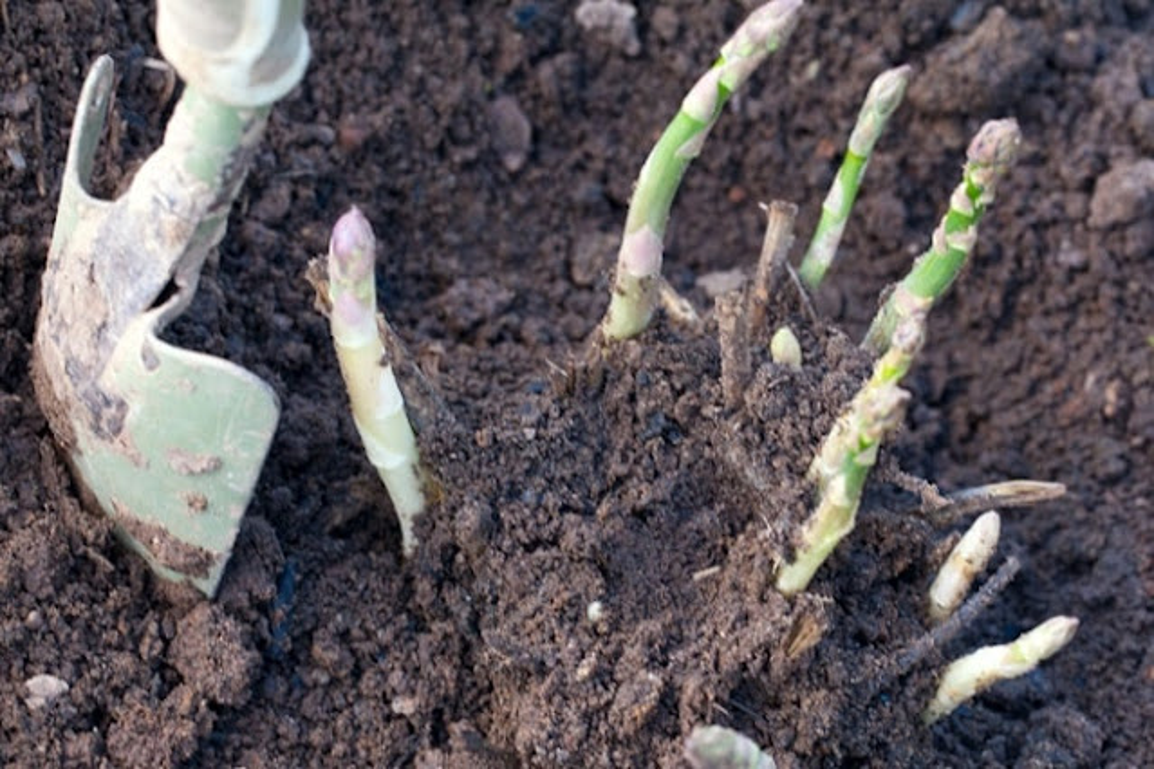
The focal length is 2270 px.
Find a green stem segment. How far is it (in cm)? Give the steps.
Location: (372, 370)
Edge pixels: (340, 219), (412, 551)
Size in the image = sqrt((412 - 340)**2 + (551 - 219)**2) = 340 px
Actual size ~ 9.4 cm
Depth = focal length * actual size / size in the image = 2270 * 9.4 / 340 = 62.8 cm
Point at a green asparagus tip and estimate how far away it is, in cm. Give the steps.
Location: (353, 248)
Edge pixels: (349, 282), (354, 206)
Size in the image = sqrt((354 - 349)**2 + (282 - 206)**2) = 76 px
Actual size ~ 2.0 cm
Depth = focal length * actual size / size in the image = 2270 * 2.0 / 76 = 59.7 cm
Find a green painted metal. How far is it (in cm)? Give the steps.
Location: (118, 356)
Edge pixels: (111, 60), (165, 576)
Size in the image = sqrt((165 - 111)**2 + (576 - 60)**2) = 519 px
Actual size ~ 14.3 cm
Depth = focal length * actual size / size in the image = 2270 * 14.3 / 519 = 62.5 cm
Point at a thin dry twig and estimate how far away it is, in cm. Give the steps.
Location: (770, 262)
Edge pixels: (753, 336), (784, 201)
Size in the image = sqrt((784 - 753)**2 + (336 - 201)**2) = 139 px
Actual size ~ 4.2 cm
Depth = focal length * actual size / size in the image = 2270 * 4.2 / 139 = 68.6 cm
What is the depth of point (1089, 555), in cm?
76.3
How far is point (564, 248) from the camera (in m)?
0.824
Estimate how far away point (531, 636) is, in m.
0.647
